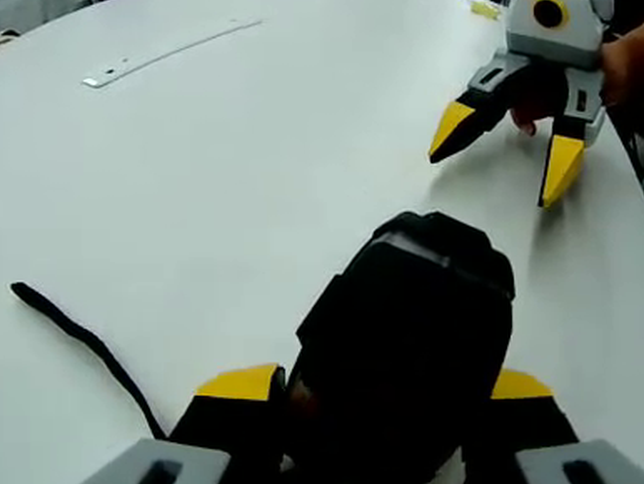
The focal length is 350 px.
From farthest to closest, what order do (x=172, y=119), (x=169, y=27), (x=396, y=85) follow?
1. (x=169, y=27)
2. (x=396, y=85)
3. (x=172, y=119)

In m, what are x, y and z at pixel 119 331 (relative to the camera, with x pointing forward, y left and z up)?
(0.141, 0.096, -0.042)

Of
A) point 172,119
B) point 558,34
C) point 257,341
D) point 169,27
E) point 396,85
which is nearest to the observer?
point 257,341

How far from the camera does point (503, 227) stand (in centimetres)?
20.6

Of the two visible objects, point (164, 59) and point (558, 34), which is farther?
point (164, 59)

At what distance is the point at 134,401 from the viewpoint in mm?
122

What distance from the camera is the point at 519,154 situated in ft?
0.892

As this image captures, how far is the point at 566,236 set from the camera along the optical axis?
0.675 ft

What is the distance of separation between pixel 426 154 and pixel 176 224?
183 mm

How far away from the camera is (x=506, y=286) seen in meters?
0.072

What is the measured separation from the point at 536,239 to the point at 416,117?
155 mm

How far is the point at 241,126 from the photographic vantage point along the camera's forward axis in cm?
25.6

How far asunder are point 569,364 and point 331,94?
11.32 inches

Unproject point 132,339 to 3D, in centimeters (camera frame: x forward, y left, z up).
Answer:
(14.0, 8.8, -4.5)

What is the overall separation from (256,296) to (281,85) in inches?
8.83

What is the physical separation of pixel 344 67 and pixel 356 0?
1.578 feet

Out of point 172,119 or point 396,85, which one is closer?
point 172,119

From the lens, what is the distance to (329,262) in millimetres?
178

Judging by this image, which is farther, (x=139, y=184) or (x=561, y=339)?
(x=139, y=184)

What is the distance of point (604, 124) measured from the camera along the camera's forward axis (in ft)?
1.244

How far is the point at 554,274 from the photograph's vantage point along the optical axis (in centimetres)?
18.2

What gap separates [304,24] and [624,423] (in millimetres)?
600

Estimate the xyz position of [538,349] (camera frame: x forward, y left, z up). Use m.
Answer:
(0.148, -0.106, -0.058)
